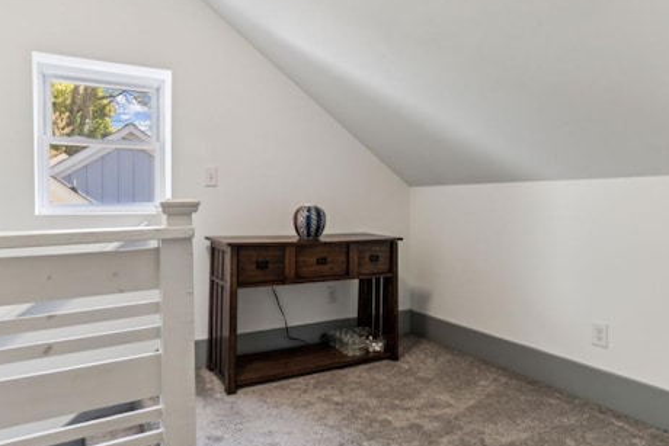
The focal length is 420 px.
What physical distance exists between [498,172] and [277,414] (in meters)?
1.76

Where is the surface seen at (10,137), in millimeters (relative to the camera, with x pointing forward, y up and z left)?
(1916, 414, 1560)

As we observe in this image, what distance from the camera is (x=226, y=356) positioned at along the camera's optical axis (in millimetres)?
2151

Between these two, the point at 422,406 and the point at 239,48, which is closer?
the point at 422,406

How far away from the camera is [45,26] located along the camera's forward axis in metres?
1.96

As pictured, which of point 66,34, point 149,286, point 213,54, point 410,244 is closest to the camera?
point 149,286

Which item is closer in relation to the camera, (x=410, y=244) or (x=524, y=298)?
(x=524, y=298)

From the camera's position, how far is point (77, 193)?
2187 millimetres

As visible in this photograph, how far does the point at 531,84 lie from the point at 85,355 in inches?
96.5

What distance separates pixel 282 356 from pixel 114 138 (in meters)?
1.60

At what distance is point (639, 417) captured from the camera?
6.41 feet

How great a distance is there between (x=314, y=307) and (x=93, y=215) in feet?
4.77

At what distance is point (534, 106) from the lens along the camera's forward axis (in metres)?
1.80

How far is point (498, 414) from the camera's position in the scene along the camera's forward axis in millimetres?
1980

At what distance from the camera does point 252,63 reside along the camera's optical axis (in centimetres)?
253

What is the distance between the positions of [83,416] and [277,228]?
139cm

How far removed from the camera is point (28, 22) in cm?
192

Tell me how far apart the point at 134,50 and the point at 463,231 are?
2.26 m

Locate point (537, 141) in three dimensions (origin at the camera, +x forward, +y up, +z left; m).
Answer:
(2.02, 0.39, -0.96)

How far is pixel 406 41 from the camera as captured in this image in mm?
1794

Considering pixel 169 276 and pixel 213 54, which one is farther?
pixel 213 54

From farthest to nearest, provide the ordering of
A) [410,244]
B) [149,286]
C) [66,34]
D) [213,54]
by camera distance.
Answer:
1. [410,244]
2. [213,54]
3. [66,34]
4. [149,286]

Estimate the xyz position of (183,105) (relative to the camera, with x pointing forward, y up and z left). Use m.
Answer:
(2.32, 0.67, 0.86)
